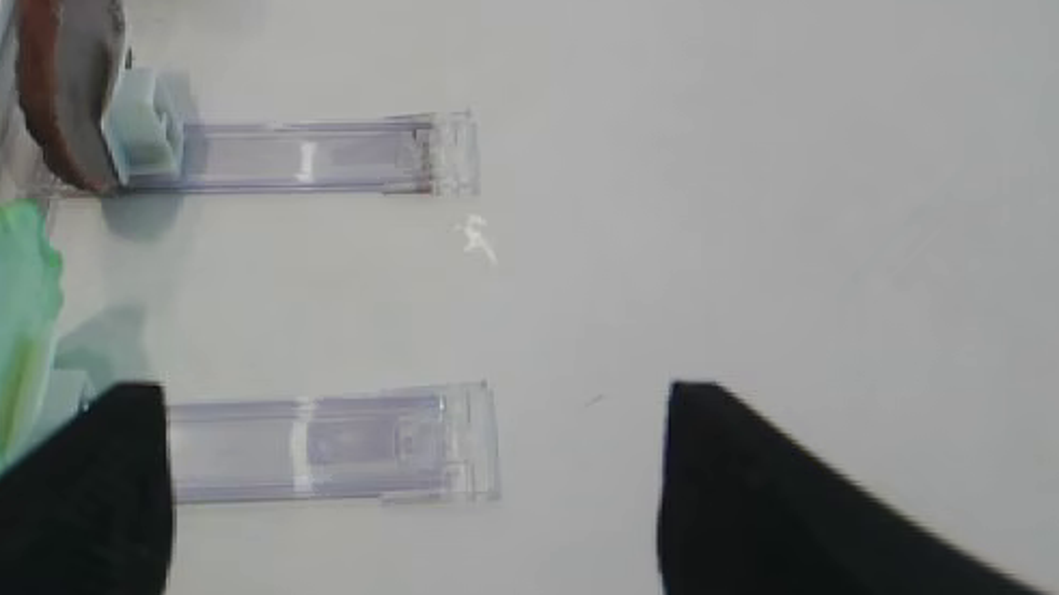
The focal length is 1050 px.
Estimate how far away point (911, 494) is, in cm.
33.7
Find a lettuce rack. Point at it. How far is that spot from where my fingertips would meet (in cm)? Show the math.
Where the fingertips would meet: at (414, 449), depth ≈ 12.2 cm
Lettuce rack: at (324, 445), depth ≈ 34.8 cm
Ahead = object depth - fingertip depth = 34.8 - 12.2 = 22.6 cm
Right of the fingertips ≈ -3.0 cm
Down from the fingertips ≈ 4.5 cm
Total distance = √(ahead² + right² + down²) = √(22.6² + (-3.0)² + 4.5²) = 23.2 cm
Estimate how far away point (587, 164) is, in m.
0.420
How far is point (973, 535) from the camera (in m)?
0.329
